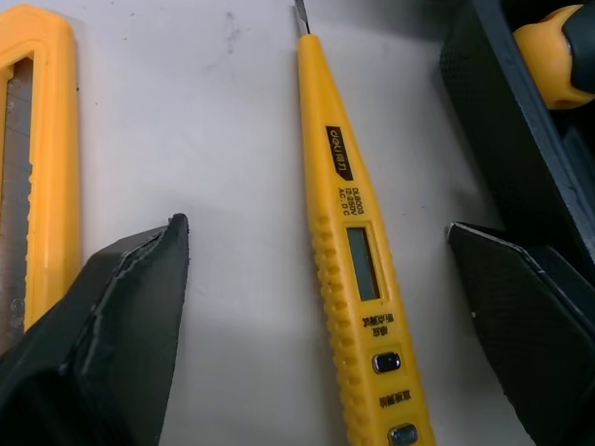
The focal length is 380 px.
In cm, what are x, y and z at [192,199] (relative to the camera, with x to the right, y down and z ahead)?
(-2.9, -0.7, 10.5)

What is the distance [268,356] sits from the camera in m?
0.093

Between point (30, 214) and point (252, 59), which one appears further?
point (252, 59)

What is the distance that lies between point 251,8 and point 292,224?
0.074 m

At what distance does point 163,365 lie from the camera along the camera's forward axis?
0.074 meters

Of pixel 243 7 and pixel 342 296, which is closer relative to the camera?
pixel 342 296

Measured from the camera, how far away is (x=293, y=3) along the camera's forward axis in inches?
4.85

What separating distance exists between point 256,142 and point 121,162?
38 millimetres

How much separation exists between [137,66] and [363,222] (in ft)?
0.274

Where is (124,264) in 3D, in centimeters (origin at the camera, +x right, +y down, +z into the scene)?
(-3.0, 0.7, 6.7)

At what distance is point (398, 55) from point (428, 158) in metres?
0.036

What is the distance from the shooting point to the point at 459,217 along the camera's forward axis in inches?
4.22

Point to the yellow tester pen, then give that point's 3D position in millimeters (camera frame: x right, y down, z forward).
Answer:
[355,269], at (13, 11, 88)

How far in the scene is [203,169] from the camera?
0.108 metres

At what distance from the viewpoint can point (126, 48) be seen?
117 millimetres

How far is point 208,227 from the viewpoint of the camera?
0.103 m

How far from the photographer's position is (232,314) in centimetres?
9.7
